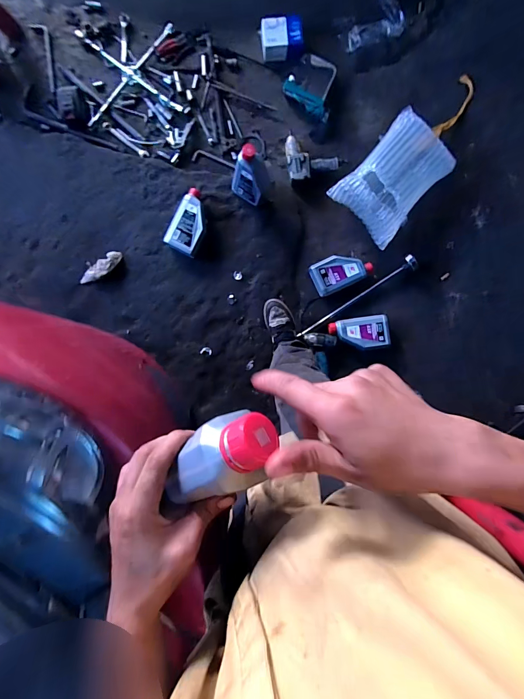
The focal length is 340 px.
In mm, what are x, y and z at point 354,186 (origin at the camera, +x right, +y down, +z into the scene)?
(341, -598, 1262)

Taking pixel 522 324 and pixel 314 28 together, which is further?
pixel 522 324

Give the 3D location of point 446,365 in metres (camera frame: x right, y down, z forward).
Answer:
(0.846, 0.071, 1.574)

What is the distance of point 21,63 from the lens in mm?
1305

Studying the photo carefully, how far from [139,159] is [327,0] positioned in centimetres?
92.2

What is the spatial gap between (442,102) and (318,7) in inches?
25.83

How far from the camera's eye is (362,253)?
4.632 ft

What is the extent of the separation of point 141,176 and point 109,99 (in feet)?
0.949

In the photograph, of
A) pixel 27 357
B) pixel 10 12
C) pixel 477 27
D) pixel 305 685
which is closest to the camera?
pixel 305 685

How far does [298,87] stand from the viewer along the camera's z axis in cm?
130.5

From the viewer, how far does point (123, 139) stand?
1.346 meters

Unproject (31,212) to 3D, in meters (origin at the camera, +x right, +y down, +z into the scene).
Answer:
(-0.947, -0.565, 1.411)

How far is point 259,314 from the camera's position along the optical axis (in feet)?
4.586

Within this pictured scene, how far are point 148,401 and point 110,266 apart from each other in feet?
2.612

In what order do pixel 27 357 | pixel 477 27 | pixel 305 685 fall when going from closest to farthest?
pixel 305 685
pixel 27 357
pixel 477 27

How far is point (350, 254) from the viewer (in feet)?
4.707

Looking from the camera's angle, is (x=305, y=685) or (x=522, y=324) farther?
(x=522, y=324)

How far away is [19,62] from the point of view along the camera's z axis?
1.303 meters

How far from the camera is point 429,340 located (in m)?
1.586

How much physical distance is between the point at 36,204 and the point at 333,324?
131.5cm

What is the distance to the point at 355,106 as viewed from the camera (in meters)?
1.447

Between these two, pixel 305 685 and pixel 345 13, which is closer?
pixel 305 685

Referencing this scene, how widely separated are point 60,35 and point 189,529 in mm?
1805
